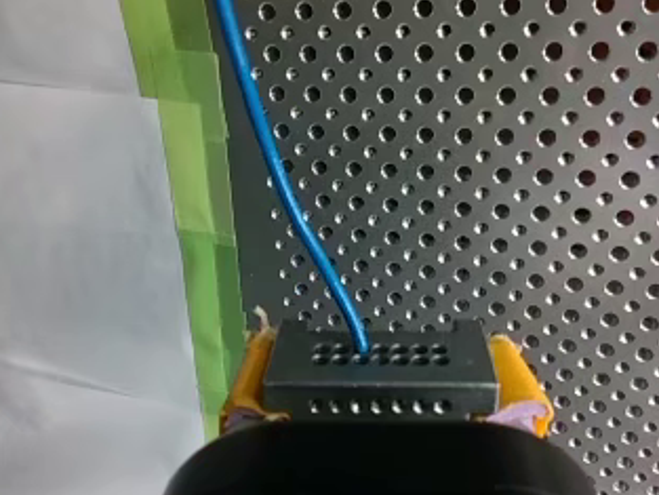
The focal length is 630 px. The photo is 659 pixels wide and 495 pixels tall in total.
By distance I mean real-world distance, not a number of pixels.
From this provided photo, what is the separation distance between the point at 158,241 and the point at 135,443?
0.663 feet

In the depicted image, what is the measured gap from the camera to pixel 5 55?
39.6 centimetres

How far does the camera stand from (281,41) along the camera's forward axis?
1.083ft

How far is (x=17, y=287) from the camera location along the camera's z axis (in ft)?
1.649

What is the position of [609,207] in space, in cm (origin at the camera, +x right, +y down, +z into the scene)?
(14.0, -2.0, 31.1)

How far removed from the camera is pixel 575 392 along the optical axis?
0.365 m

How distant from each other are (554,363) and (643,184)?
0.117 metres

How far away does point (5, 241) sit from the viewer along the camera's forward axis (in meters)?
0.480

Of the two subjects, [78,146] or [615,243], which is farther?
[78,146]

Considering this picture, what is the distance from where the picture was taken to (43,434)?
0.584 m

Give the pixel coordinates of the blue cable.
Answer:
[276,167]

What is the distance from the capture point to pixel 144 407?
50.4 centimetres

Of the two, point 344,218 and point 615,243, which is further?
point 344,218

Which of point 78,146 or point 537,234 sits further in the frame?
point 78,146

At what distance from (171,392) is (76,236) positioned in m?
0.133

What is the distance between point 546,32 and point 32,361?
471 mm

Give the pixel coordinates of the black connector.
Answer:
(380, 369)

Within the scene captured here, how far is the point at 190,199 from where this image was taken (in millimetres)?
393

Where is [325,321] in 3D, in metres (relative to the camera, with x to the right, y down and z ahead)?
(-0.003, 0.047, 0.401)
